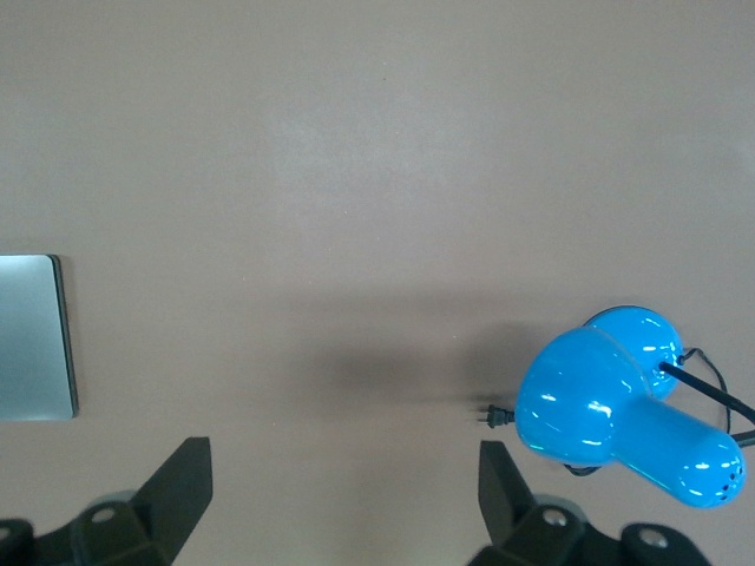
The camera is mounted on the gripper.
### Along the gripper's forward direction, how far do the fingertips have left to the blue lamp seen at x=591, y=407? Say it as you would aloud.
sixteen centimetres

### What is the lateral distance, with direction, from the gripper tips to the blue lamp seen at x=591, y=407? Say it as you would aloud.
seventeen centimetres right

